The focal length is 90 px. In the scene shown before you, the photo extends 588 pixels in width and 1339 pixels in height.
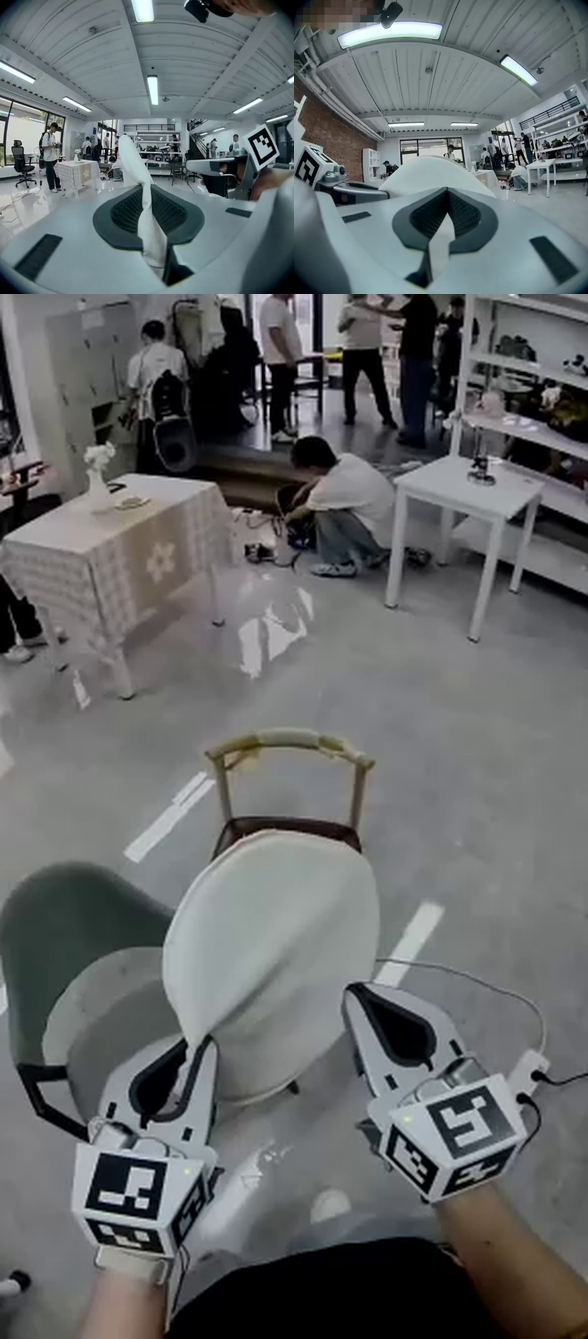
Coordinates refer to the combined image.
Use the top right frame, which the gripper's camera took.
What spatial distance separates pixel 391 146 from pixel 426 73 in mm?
3528

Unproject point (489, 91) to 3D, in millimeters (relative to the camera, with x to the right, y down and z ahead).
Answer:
(1294, -1506, 1888)

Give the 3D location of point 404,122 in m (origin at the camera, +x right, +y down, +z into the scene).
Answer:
(-1.151, -0.763, 2.605)

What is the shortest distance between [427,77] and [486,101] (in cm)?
192.1

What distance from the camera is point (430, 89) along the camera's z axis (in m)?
1.82

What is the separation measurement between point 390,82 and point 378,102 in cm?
82.0

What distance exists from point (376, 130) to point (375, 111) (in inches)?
63.44

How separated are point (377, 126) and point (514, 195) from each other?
16.863 ft

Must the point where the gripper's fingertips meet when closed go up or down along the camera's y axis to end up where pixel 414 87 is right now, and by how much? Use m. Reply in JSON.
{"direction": "up", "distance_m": 1.384}

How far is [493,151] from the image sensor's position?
182.75 inches

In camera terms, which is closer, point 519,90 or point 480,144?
point 519,90

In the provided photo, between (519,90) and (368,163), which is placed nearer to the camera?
(519,90)

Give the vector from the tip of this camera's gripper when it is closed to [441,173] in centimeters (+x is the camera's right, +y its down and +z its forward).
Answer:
(-0.2, -0.1, 6.1)

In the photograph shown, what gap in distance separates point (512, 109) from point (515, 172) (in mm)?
2508

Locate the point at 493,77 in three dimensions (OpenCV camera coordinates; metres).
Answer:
(1.137, -1.575, 1.446)

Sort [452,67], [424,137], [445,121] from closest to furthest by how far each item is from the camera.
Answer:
[452,67], [445,121], [424,137]

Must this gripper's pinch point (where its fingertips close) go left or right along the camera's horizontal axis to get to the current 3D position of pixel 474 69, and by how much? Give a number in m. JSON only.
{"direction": "right", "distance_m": 0.619}

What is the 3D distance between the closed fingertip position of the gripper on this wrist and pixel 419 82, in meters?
2.12

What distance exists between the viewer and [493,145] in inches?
185.59

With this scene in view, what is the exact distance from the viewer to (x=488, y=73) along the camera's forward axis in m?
1.36

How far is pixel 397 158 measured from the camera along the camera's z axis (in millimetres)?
3859

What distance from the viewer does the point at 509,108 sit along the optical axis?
2661mm

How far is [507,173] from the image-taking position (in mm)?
2925

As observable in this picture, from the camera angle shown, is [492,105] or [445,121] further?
[445,121]

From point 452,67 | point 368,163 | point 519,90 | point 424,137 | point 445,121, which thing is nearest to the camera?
point 452,67

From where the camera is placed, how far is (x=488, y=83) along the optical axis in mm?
1629

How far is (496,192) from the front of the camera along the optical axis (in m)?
2.07
